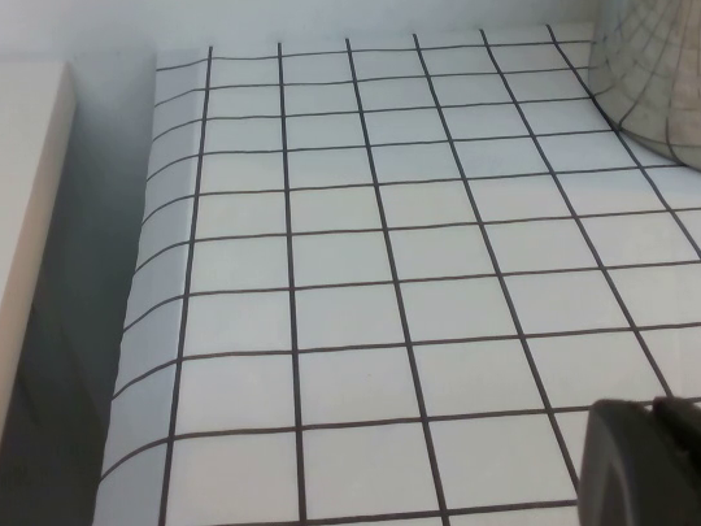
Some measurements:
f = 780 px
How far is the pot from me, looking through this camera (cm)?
42.1
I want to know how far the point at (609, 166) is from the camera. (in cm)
45.0
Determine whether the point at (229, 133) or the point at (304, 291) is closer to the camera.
point at (304, 291)
